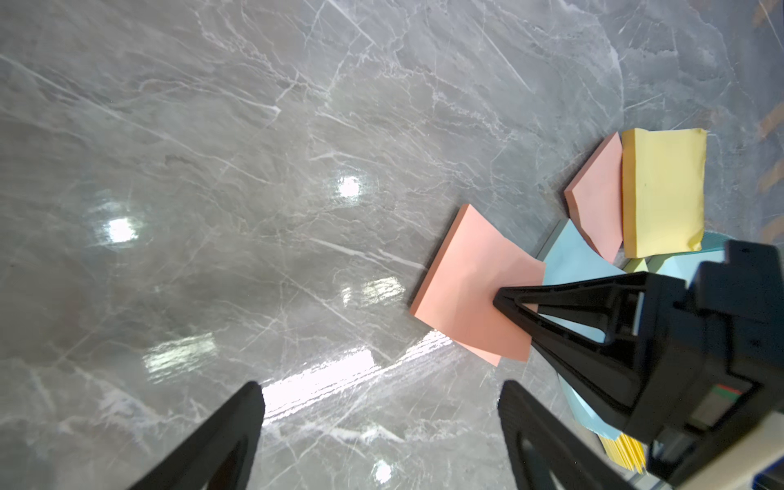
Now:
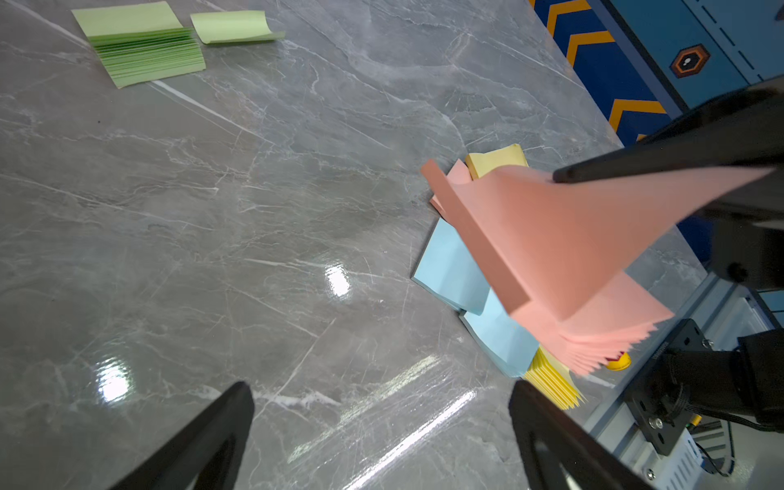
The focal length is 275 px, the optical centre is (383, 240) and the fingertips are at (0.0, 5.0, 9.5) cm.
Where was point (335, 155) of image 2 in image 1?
[457, 85]
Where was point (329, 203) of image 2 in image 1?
[435, 169]
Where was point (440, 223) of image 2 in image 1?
[568, 228]
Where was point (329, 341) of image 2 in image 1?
[404, 367]
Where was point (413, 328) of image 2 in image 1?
[499, 360]
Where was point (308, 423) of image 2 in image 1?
[365, 460]
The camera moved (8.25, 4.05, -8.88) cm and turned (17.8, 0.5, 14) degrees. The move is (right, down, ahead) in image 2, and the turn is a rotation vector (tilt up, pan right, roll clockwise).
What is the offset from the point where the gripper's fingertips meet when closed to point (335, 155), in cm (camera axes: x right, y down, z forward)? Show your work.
In image 1: (457, 85)
Lens distortion: small
With the camera's turn undone = (457, 85) rotated by (-17.8, -0.5, -14) degrees = (421, 172)
Parallax in x = 421 - 335 = 86 px
Pixels from centre = 421 - 383 = 38 px
Depth = (focal length × move right - pixels from centre × move ahead) / parallax = (275 × 8.25 - 38 × (-8.88)) / 86 = (2268.75 - (-337.44)) / 86 = 2606.19 / 86 = 30.3 cm
Right of the camera ≈ -5.3 cm
Down from the camera ≈ -8.8 cm
Offset = (right, down, depth) - fingertips = (-5.3, -8.8, 30.3) - (0.0, 5.0, 9.5) = (-5.3, -13.8, 20.8) cm
Is that point where the fingertips would close? no
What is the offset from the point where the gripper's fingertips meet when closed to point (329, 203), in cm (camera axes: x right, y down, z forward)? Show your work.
In image 1: (435, 169)
Lens distortion: small
With the camera's turn undone = (435, 169) rotated by (-17.8, -0.5, -14) degrees = (423, 245)
Parallax in x = 423 - 329 = 94 px
Pixels from centre = 423 - 383 = 40 px
Depth = (focal length × move right - pixels from centre × move ahead) / parallax = (275 × 8.25 - 40 × (-8.88)) / 94 = (2268.75 - (-355.2)) / 94 = 2623.95 / 94 = 27.9 cm
Right of the camera ≈ -5.5 cm
Down from the camera ≈ -3.5 cm
Offset = (right, down, depth) - fingertips = (-5.5, -3.5, 27.9) - (0.0, 5.0, 9.5) = (-5.5, -8.5, 18.4) cm
Is that point where the fingertips would close? no
